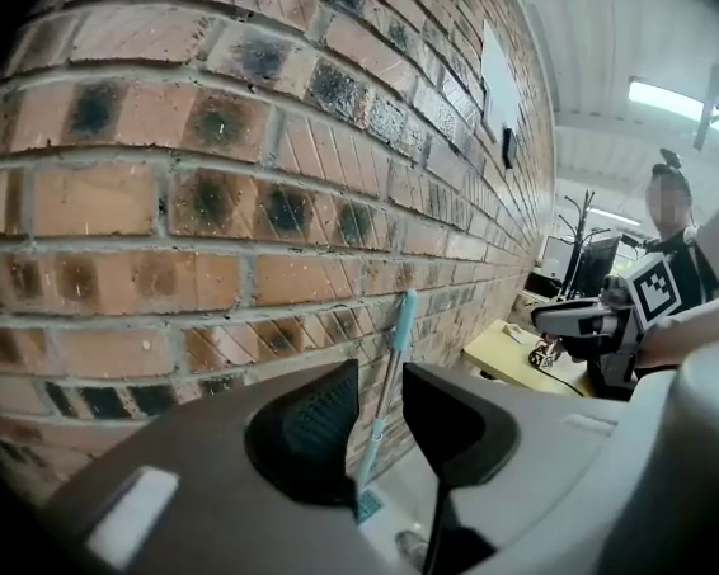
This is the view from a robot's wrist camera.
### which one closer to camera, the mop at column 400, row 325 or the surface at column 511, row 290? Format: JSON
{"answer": "mop at column 400, row 325"}

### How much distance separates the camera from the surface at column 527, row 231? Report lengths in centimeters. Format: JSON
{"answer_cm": 88.5}

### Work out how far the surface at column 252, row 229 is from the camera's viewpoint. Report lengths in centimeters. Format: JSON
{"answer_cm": 13.7}

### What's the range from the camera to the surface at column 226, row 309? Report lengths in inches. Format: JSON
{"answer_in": 5.8}

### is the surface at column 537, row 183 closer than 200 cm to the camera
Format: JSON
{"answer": true}

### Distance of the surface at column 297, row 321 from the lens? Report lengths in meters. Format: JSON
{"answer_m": 0.196}

